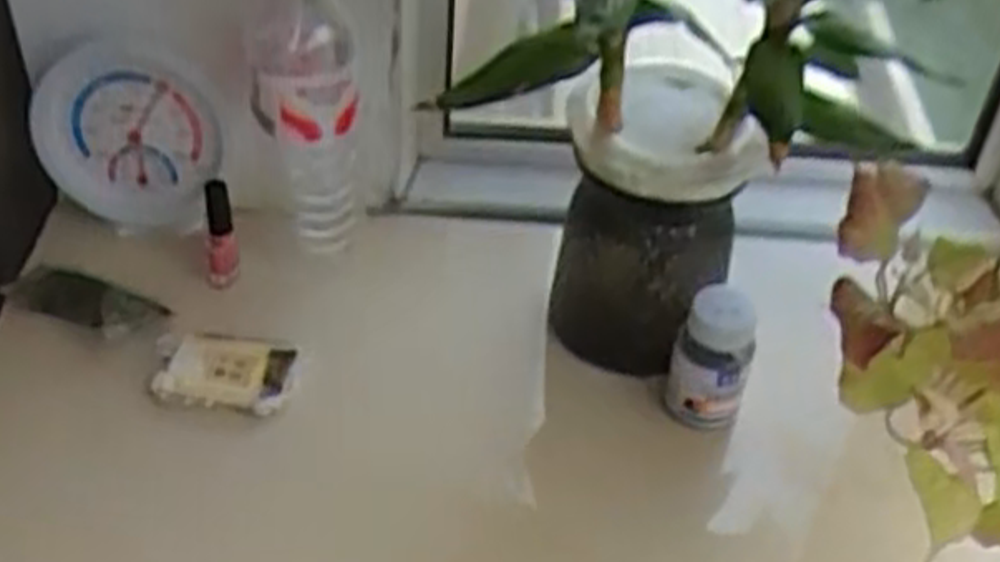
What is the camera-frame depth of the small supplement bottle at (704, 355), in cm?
68.1
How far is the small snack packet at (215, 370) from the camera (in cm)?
70.8
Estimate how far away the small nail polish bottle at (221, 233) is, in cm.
76.4
